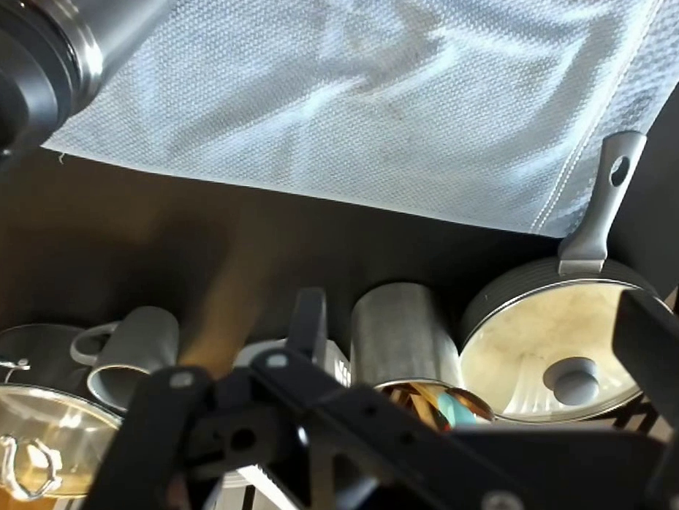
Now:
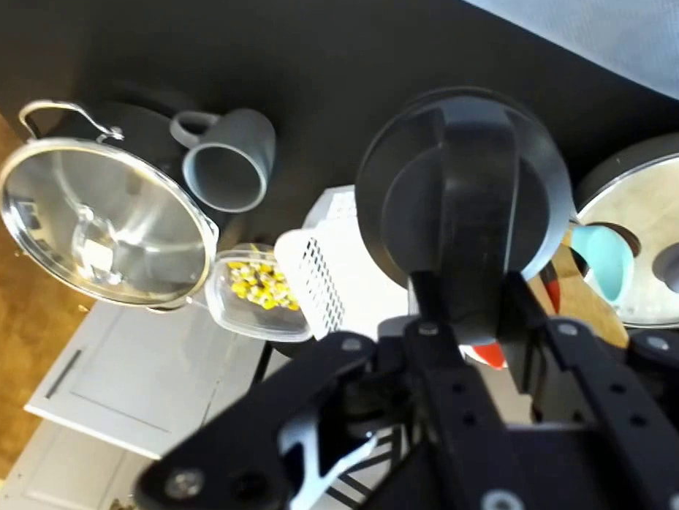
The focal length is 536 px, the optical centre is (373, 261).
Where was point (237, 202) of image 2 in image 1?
hidden
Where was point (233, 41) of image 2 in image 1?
[114, 261]
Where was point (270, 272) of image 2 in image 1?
hidden
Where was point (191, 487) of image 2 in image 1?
on the gripper
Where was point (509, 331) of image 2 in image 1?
on the gripper
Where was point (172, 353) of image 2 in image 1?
hidden
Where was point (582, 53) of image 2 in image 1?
[425, 216]
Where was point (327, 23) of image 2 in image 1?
[191, 234]
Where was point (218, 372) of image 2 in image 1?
hidden
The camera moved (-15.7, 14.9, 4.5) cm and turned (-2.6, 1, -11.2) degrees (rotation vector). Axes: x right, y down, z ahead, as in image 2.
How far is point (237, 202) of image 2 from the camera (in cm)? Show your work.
Same point in image 1: hidden, so can't triangulate
Estimated depth ≈ 59.9 cm
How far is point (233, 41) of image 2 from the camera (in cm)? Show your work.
Same point in image 1: (114, 261)
Lens distortion: small
Corrected for the turn = (114, 261) rotated by (2.6, -1, 11.2) degrees = (109, 185)
Parallax in y = 185 − 41 = 144 px
Pixels from centre = 185 − 261 = -76 px
Depth = (focal length × move down − pixels from centre × move ahead) / parallax = (536 × 14.9 − (-76) × 4.5) / 144 = (7986.4 − (-342)) / 144 = 8328.4 / 144 = 57.8 cm
